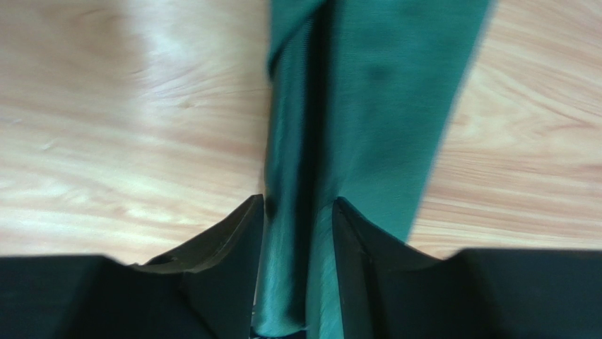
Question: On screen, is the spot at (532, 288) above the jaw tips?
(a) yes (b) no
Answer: b

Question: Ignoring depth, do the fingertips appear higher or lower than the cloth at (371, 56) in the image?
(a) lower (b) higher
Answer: a

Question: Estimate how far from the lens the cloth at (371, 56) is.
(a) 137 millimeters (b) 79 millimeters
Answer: a

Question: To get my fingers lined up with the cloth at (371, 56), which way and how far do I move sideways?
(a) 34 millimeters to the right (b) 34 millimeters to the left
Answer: a

